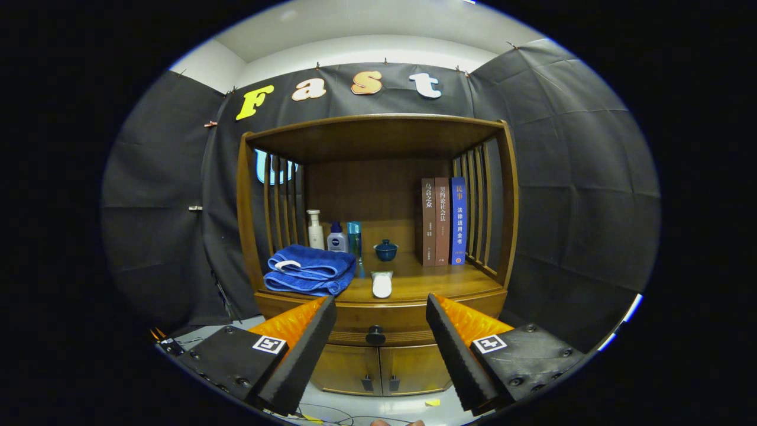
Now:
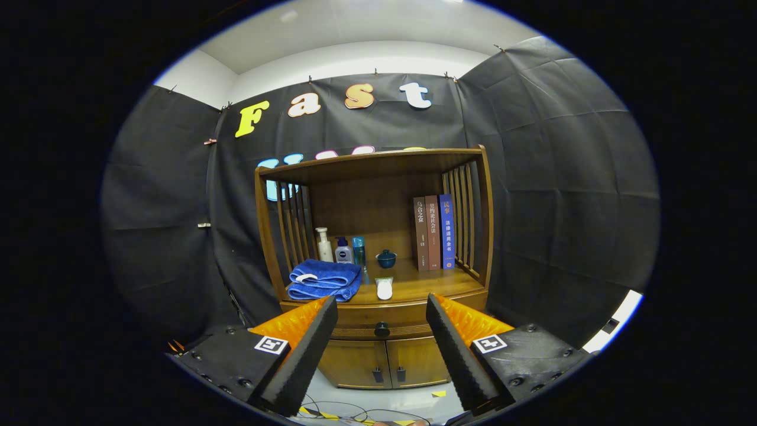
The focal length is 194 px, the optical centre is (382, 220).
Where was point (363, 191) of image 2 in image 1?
[364, 173]
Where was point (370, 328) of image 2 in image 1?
[361, 332]
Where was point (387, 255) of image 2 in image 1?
[387, 246]
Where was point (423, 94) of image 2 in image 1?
[433, 85]
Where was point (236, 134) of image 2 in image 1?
[237, 116]
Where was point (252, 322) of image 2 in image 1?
[239, 315]
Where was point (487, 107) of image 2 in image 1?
[499, 100]
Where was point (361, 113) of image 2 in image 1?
[368, 99]
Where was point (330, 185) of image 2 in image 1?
[328, 165]
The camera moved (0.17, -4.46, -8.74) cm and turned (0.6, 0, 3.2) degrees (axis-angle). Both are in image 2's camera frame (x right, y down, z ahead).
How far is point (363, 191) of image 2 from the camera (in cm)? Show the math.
Same point in image 1: (364, 173)
Lens distortion: too large to triangulate
Estimated depth: about 72.1 cm
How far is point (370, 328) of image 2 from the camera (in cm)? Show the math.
Same point in image 1: (361, 332)
Lens distortion: too large to triangulate
Estimated depth: about 40.6 cm
